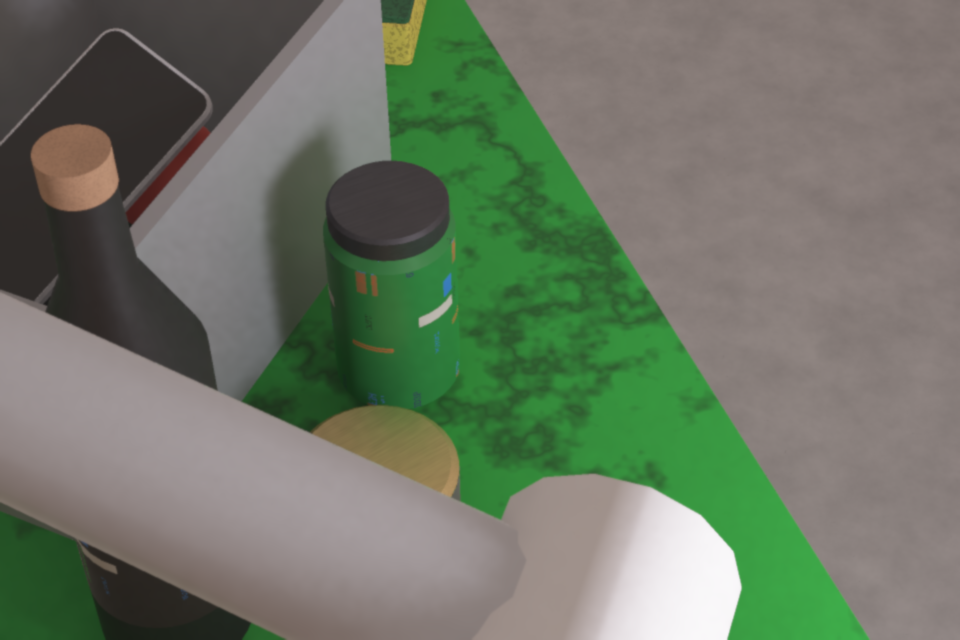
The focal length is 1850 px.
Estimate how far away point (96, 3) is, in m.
1.105
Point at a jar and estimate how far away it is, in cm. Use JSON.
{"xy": [393, 283], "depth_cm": 92.3}
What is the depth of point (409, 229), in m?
0.911
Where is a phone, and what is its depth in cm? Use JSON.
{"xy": [114, 104], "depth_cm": 93.3}
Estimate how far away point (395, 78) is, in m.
1.194
